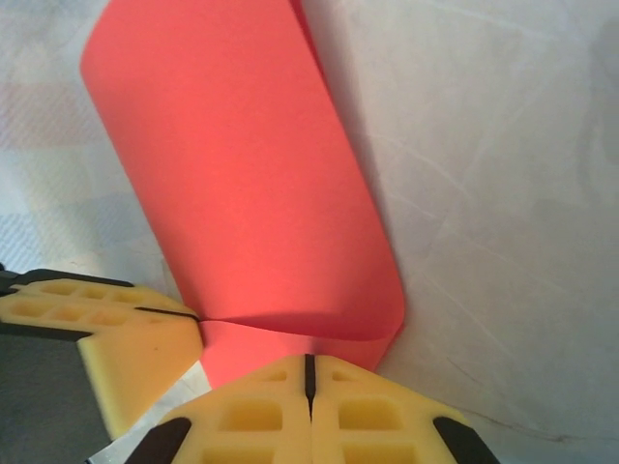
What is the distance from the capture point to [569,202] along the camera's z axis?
2.24 inches

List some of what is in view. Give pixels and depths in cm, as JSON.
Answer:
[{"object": "paper", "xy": [243, 174], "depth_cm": 10.2}]

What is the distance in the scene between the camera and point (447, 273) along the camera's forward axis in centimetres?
7.3

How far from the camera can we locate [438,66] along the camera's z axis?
64 mm

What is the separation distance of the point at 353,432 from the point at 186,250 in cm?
9.3

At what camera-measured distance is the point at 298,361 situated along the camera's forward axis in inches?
3.34

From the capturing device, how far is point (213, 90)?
10.0 cm

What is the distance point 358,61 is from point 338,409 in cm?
6.5

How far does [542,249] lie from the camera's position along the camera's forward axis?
61mm

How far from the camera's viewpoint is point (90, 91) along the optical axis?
0.485 feet

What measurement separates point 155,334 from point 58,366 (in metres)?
0.027

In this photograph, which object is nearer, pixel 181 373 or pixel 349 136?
pixel 349 136

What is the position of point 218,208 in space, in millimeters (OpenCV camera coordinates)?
(-26, -8, 114)

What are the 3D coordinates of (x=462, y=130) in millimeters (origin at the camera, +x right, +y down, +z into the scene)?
(27, -18, 64)

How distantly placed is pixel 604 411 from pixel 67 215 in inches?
9.56

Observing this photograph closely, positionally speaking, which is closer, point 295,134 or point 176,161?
point 295,134

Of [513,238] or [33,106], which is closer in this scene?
[513,238]

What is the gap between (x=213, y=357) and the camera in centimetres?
14.0
